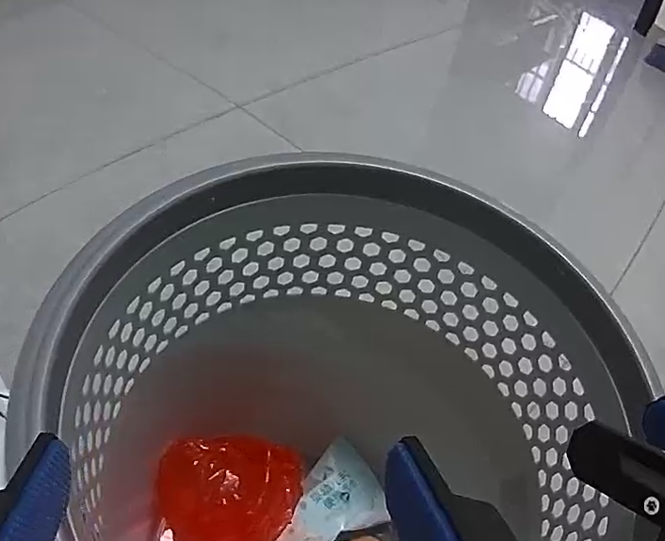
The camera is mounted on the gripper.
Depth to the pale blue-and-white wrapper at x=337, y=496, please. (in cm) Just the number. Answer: 38.4
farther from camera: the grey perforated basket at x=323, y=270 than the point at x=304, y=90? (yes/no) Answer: No
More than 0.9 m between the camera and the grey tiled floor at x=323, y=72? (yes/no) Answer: Yes
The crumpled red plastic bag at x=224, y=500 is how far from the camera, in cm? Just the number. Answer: 31.7
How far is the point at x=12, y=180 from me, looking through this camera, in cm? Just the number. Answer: 86.2
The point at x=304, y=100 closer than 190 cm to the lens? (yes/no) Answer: Yes
